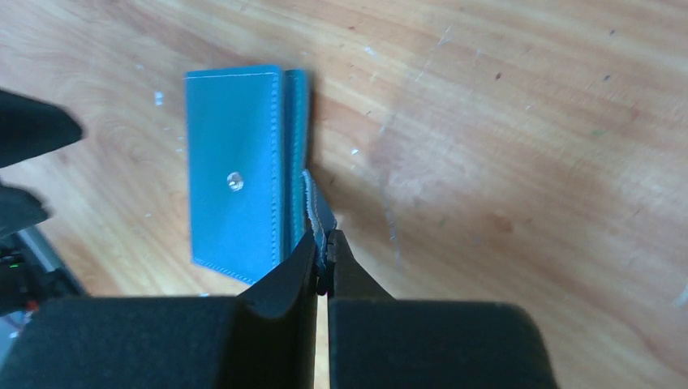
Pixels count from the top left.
Which one's further back, the surface at column 315, row 279 or the surface at column 101, row 239?
Answer: the surface at column 101, row 239
Tell me which of the surface at column 481, row 83 and the surface at column 27, row 331 is more distant from the lens.
Answer: the surface at column 481, row 83
I'd like the distance from the camera to the surface at column 79, row 78.
Answer: around 0.280 m
Is the camera closer to the surface at column 427, row 281 than to the surface at column 549, row 83? Write 1 for yes and 0 for no.
Answer: 0
How far is the surface at column 315, row 279 away from the surface at column 549, row 83?
Answer: around 0.093 m
